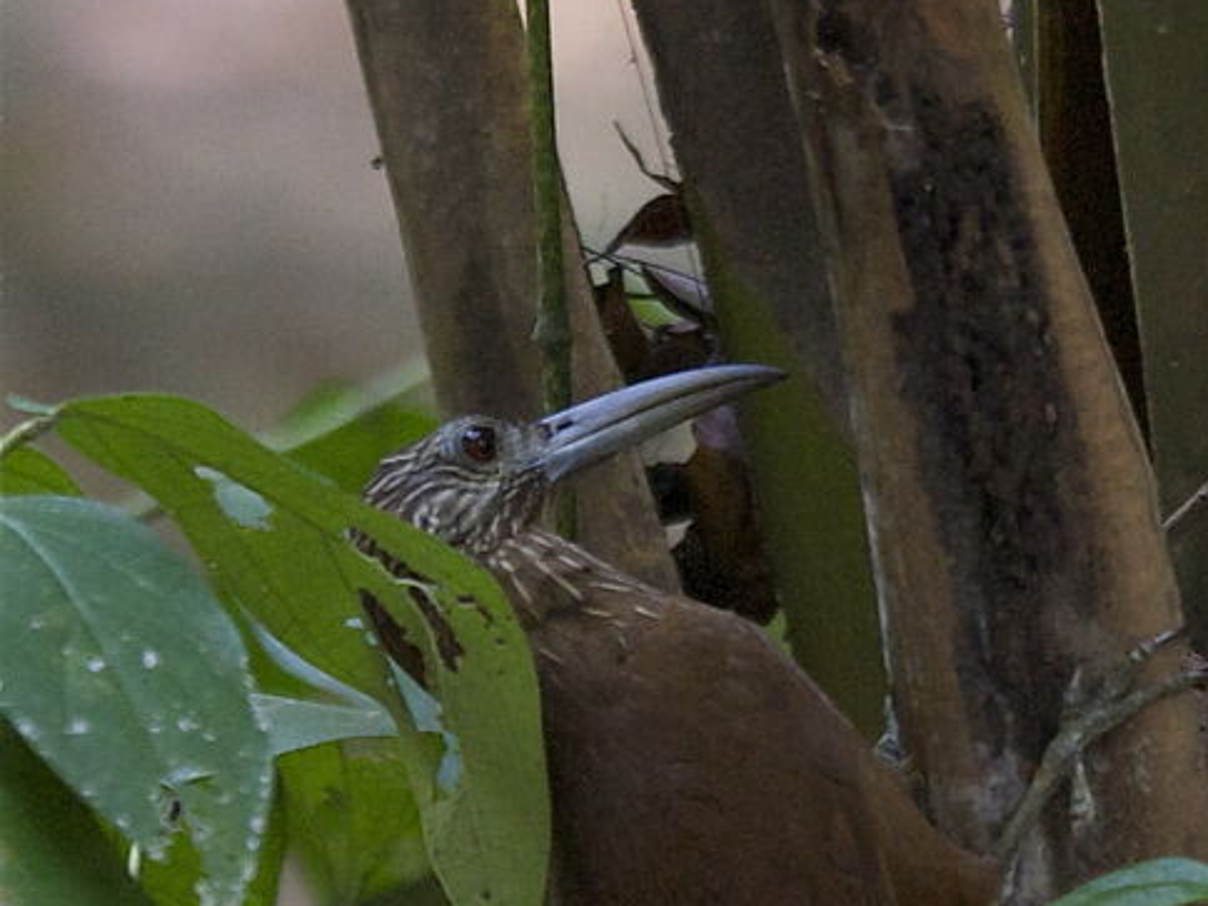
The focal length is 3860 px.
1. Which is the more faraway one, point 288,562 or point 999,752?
Point 999,752, I'd say.
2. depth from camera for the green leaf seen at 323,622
Approximately 710 mm.
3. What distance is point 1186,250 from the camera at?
851 mm, roughly.
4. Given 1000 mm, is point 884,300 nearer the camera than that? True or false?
true
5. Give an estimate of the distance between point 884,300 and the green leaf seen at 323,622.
Looks like 155 mm.
